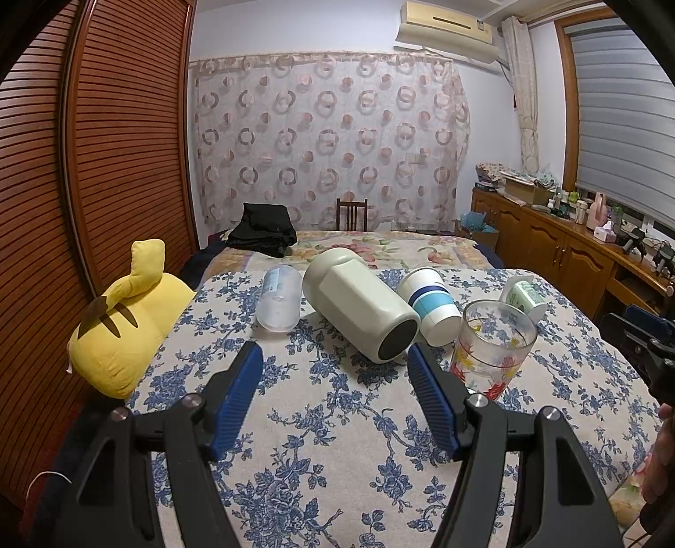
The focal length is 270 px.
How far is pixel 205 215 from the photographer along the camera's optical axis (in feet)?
6.84

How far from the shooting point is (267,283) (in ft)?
1.10

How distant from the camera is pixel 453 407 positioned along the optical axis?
70 millimetres

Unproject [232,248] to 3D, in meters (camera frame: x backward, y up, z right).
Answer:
(-1.211, 0.124, -0.496)

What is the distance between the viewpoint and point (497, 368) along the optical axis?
0.16 meters

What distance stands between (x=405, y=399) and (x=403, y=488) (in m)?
0.10

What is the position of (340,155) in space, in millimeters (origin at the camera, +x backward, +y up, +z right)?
(-1963, 927, 26)

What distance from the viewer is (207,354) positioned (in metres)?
0.28

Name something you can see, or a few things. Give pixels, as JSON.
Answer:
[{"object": "clear cup", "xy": [279, 299]}]

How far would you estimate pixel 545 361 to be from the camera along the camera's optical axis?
0.26m

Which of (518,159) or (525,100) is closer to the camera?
(525,100)

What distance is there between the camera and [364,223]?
219.8 cm

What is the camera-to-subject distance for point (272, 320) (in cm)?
31.6

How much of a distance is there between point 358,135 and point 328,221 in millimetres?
743

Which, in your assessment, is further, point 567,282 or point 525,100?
point 525,100

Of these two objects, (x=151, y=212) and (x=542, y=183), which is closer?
(x=151, y=212)

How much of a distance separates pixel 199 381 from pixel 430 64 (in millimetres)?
2437

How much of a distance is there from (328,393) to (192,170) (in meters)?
2.27
